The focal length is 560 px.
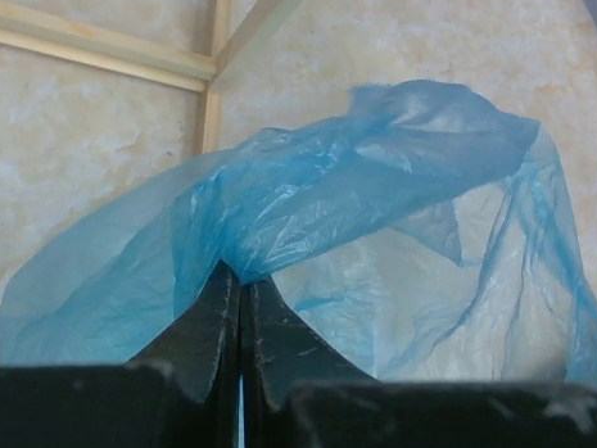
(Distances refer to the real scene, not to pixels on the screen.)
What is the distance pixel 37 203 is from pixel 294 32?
0.279m

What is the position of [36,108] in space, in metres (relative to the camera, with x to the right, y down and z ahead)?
(-0.190, -0.084, 0.382)

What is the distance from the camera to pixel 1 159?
36.3cm

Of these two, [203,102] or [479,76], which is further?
[479,76]

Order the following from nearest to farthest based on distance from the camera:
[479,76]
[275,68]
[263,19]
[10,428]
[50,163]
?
[10,428] < [263,19] < [50,163] < [275,68] < [479,76]

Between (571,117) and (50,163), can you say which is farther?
(571,117)

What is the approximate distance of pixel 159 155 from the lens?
419mm

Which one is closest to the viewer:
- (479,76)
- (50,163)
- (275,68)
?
(50,163)

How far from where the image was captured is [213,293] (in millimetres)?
116

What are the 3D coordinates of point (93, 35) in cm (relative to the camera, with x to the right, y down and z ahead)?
(-14.7, -13.5, 37.8)

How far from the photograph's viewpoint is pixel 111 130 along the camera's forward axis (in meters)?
0.405

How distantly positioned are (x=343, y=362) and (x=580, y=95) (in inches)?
28.34

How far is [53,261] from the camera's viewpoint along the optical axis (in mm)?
362

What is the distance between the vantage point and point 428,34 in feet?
1.949

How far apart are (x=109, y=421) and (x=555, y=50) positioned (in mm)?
767

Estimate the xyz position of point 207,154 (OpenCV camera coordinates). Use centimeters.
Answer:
(-7.0, -5.3, 41.4)

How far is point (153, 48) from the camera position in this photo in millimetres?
403

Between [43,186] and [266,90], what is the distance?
206 millimetres

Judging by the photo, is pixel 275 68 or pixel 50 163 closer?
pixel 50 163

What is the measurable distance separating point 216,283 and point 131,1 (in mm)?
388

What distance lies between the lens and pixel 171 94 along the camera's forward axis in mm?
436

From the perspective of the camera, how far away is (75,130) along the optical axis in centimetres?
39.2

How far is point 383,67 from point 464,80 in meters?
0.105
